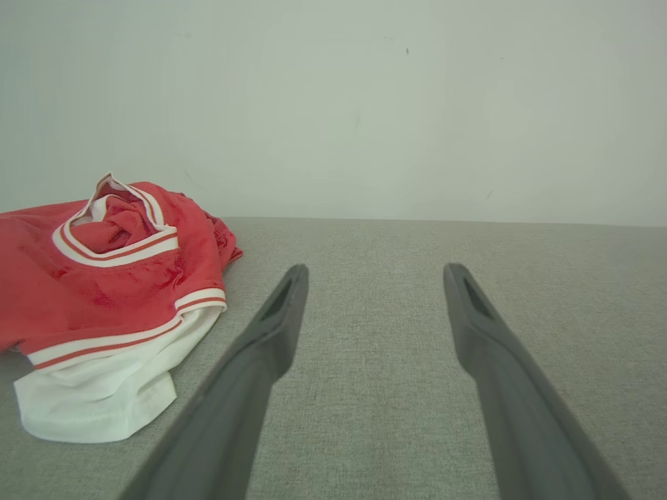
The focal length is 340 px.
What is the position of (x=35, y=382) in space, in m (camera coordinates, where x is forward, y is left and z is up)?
(0.240, 0.203, -0.090)

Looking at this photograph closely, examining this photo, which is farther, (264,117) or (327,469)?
(264,117)

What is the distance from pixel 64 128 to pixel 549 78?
90.3 centimetres

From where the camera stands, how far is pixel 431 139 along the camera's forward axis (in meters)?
0.631

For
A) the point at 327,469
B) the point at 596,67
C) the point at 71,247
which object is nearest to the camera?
the point at 327,469

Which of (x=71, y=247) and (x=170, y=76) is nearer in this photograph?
(x=71, y=247)

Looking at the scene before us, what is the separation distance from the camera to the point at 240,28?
592 mm

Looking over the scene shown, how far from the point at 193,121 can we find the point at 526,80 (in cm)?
61.1

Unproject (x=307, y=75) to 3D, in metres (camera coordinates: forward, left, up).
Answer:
(0.610, 0.043, 0.306)

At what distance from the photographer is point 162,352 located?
0.837 ft

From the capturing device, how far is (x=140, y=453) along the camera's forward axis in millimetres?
210

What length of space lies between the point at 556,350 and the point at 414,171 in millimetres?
473

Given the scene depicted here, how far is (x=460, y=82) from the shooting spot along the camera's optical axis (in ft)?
1.929

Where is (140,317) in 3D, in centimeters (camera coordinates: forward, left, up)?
(28.6, 15.4, -5.5)

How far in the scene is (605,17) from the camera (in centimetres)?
52.2

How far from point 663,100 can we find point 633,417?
678 mm

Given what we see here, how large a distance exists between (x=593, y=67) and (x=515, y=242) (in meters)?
0.415

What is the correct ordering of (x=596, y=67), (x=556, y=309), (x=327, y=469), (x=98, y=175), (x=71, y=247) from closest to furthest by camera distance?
(x=327, y=469), (x=556, y=309), (x=71, y=247), (x=596, y=67), (x=98, y=175)

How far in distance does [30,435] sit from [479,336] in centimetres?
29.5

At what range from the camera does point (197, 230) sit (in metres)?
0.343

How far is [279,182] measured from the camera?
69.2 cm

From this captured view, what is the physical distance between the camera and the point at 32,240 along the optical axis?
305mm

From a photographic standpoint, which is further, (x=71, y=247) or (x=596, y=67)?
(x=596, y=67)
